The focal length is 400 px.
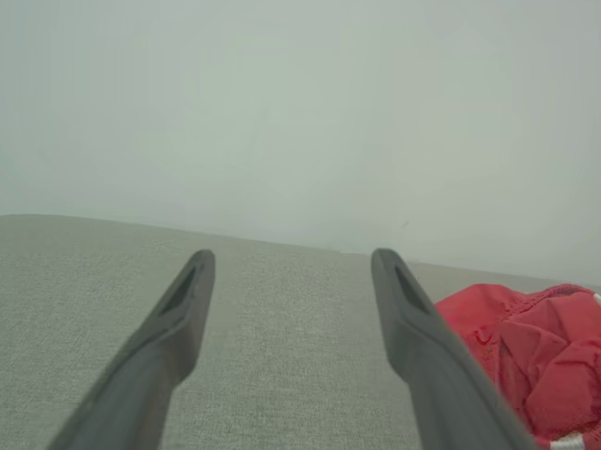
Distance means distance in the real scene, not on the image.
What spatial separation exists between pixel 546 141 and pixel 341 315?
510 millimetres

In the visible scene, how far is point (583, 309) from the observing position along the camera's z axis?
253 mm

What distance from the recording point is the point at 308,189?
0.634 meters

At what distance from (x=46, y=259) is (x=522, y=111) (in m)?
0.673

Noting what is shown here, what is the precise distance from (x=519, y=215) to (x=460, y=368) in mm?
697

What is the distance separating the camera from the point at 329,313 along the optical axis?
1.128 ft

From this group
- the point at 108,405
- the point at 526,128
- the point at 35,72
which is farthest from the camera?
the point at 526,128

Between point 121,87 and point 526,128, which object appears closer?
point 121,87

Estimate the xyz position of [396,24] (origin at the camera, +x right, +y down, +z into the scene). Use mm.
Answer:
(135, -283, 565)

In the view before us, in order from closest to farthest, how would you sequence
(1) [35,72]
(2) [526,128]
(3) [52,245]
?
(3) [52,245]
(1) [35,72]
(2) [526,128]

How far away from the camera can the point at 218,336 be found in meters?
0.289

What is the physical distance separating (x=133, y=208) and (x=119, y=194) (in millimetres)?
29

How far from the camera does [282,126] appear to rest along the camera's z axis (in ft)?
1.961

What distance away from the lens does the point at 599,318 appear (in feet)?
0.817

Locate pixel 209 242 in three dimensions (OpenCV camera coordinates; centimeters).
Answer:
(-10.6, 2.0, 45.1)

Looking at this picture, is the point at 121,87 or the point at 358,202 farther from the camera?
the point at 358,202

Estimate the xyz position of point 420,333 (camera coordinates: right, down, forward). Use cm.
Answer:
(2.5, 2.2, 7.9)

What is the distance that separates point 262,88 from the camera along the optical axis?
57.8cm

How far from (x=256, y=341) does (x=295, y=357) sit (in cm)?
3.2

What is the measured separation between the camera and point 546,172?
0.653m

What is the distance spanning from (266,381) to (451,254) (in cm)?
52.4

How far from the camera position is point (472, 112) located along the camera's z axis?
2.007ft

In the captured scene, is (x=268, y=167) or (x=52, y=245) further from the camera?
(x=268, y=167)
